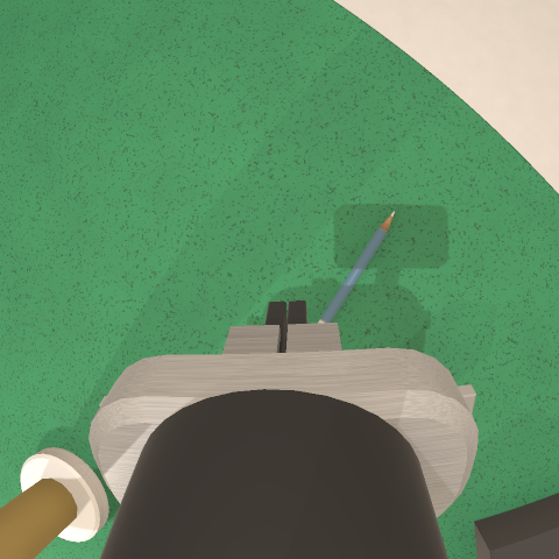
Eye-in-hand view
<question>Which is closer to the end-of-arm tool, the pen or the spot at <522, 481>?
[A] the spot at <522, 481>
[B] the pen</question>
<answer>[B] the pen</answer>
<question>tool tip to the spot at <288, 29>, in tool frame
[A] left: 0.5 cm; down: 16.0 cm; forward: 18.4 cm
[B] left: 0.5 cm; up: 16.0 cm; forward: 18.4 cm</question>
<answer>[B] left: 0.5 cm; up: 16.0 cm; forward: 18.4 cm</answer>
